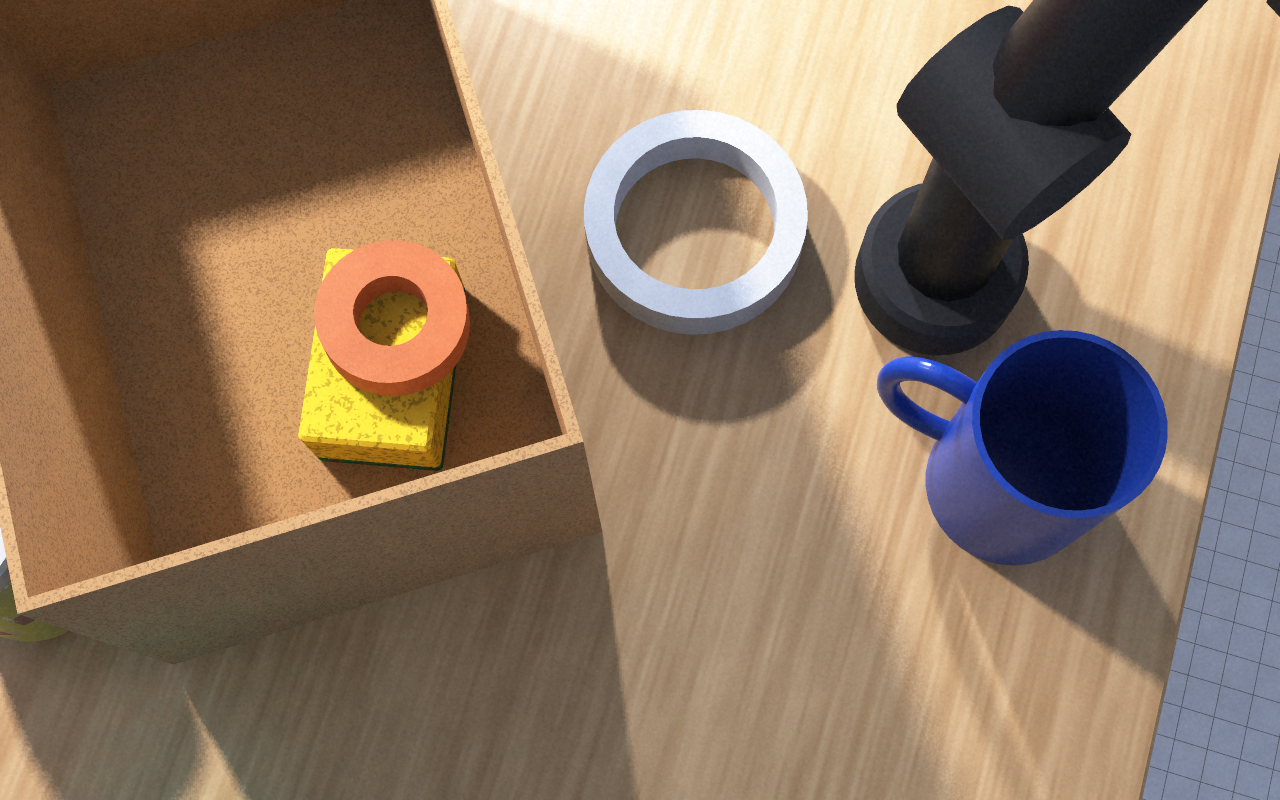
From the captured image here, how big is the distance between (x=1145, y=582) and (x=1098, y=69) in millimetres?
271

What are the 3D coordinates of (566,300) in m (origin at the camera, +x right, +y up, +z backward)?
(-0.035, 0.047, -0.724)

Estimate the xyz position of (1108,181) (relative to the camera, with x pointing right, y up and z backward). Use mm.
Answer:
(226, 105, -736)

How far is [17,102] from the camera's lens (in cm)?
68.8

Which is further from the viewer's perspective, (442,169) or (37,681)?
(442,169)

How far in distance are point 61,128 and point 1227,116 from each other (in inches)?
22.42

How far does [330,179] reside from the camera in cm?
73.9

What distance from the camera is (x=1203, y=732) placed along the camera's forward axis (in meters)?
1.508

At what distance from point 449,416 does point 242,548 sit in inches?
7.49

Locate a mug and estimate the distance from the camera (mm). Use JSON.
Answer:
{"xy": [1041, 439], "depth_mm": 698}

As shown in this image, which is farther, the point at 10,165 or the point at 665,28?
the point at 665,28

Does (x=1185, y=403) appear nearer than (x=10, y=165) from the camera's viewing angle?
No

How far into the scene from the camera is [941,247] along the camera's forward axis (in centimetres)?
63.2

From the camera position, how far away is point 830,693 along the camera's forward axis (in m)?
0.673

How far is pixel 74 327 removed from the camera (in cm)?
67.1

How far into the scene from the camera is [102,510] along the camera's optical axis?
631 millimetres

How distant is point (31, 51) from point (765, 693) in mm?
456

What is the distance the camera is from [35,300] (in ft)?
2.056
